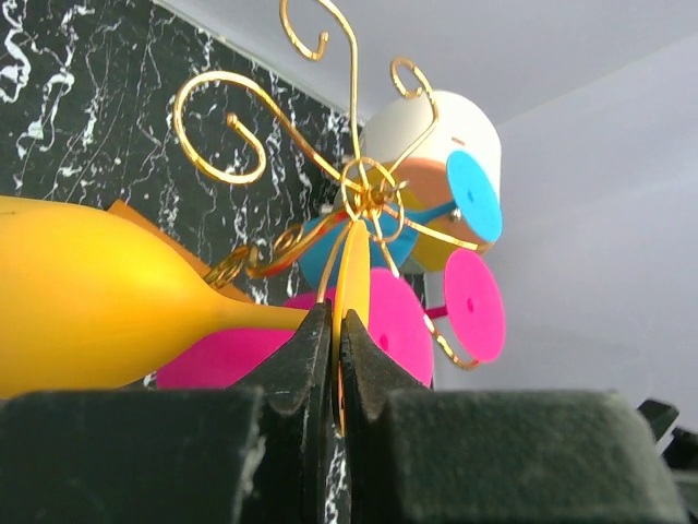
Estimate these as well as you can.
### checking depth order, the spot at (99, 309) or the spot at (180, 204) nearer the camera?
The spot at (99, 309).

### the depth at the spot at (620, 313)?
About 64.6 centimeters.

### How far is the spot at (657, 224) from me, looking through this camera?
About 63.5 centimeters.

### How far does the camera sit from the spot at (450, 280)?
About 26.4 centimeters.

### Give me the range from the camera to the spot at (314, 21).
About 65.7 centimeters.

